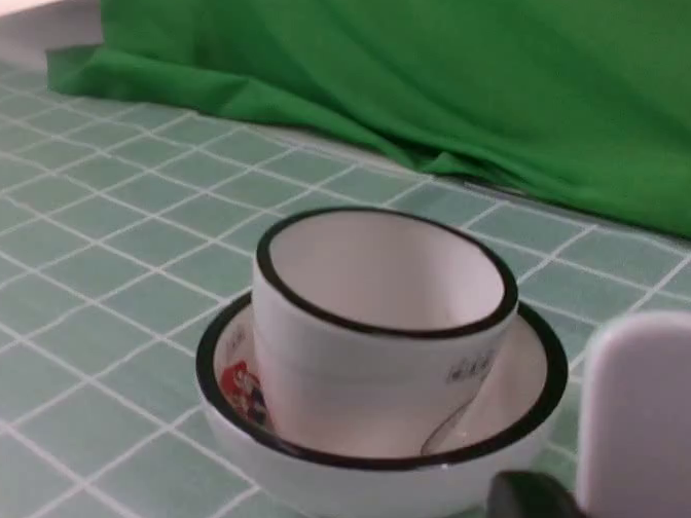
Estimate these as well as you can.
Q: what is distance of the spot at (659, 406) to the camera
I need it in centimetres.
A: 10.4
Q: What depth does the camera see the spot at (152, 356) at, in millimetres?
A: 382
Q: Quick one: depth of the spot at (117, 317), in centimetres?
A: 40.9
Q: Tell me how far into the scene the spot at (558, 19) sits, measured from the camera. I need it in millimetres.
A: 473
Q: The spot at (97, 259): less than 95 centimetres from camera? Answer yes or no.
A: Yes.
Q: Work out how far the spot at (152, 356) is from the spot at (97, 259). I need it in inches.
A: 3.8
